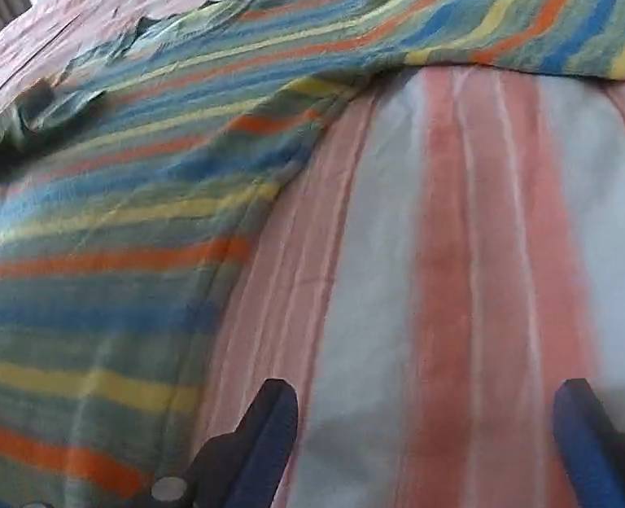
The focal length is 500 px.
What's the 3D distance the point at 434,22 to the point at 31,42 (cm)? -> 81.7 centimeters
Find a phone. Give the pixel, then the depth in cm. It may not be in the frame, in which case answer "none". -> none
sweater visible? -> yes
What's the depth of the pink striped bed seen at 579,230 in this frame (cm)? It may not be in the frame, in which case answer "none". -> 14.0 centimeters
